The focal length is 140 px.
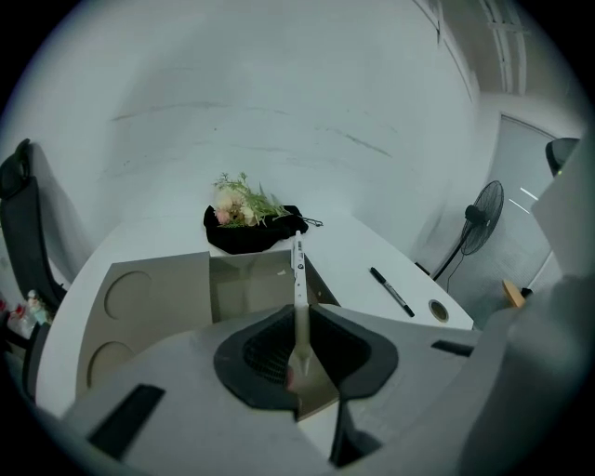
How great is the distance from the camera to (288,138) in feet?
1.183

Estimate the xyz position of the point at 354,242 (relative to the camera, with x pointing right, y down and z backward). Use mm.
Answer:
(175, 14, -423)

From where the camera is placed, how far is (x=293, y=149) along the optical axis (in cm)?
38.4

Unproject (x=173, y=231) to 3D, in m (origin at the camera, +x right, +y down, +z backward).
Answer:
(-0.332, -0.018, -0.299)

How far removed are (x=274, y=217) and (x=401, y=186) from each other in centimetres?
73.3

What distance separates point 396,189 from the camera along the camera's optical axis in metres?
0.656

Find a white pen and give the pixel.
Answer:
(299, 265)

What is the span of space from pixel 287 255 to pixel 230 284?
0.120 meters

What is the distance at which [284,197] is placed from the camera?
465 millimetres

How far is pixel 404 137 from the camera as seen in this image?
485 millimetres

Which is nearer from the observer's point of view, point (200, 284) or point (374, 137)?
point (200, 284)

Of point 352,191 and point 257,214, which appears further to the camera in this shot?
point 352,191

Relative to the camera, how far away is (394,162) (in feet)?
1.799

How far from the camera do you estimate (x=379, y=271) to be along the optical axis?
31.7cm

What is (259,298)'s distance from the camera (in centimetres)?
21.8

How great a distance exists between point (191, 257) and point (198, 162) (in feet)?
0.932

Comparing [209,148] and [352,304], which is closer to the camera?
[352,304]

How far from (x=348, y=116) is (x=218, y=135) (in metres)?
0.408
